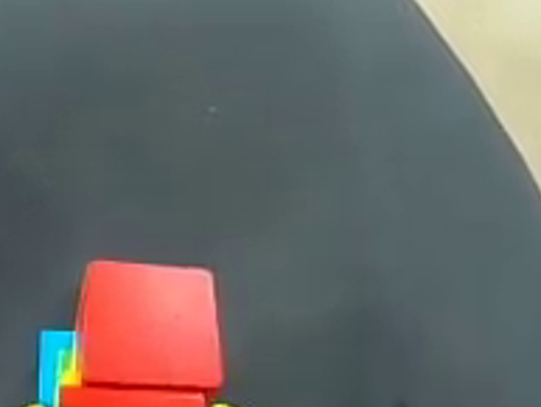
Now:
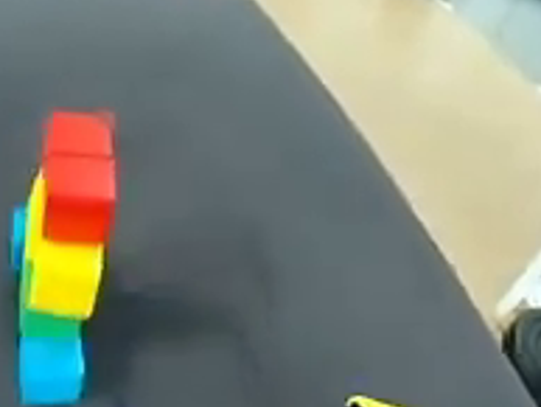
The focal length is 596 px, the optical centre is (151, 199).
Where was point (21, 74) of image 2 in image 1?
[61, 49]
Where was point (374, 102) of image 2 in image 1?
[459, 44]
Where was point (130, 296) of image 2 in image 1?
out of view
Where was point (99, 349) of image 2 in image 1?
out of view
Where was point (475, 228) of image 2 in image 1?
out of view
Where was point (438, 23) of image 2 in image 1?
out of view
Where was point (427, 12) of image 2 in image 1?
out of view
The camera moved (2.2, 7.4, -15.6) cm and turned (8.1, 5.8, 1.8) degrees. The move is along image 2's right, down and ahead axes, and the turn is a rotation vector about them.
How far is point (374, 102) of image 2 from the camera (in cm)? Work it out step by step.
Same point in image 1: (459, 44)
Lens distortion: too large to triangulate
Depth ≈ 232.9 cm
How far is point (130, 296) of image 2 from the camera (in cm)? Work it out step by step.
Same point in image 1: out of view, so can't triangulate
Depth ≈ 36.3 cm
